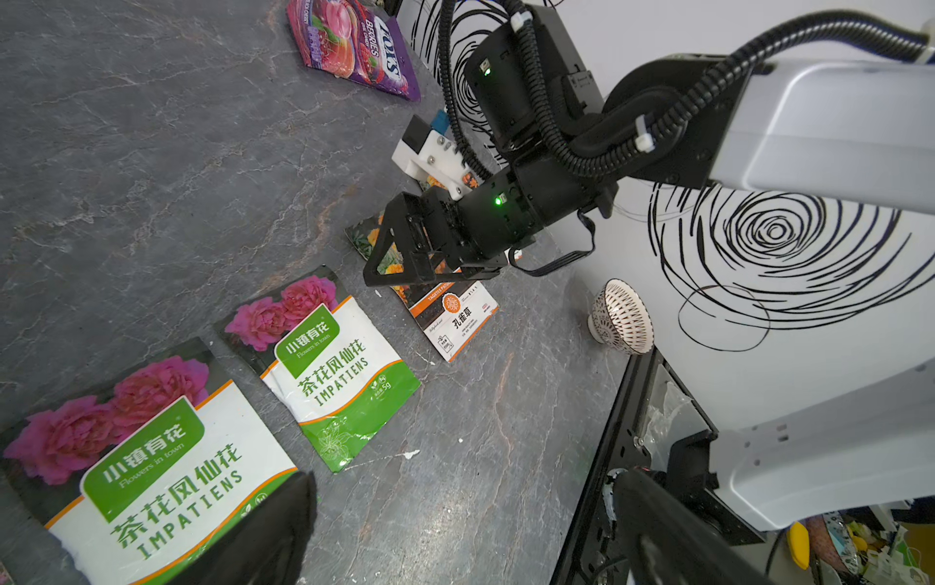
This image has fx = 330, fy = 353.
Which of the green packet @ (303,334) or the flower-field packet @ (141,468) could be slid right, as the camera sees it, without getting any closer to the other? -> the green packet
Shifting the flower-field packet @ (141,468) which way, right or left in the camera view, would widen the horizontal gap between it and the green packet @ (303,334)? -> left
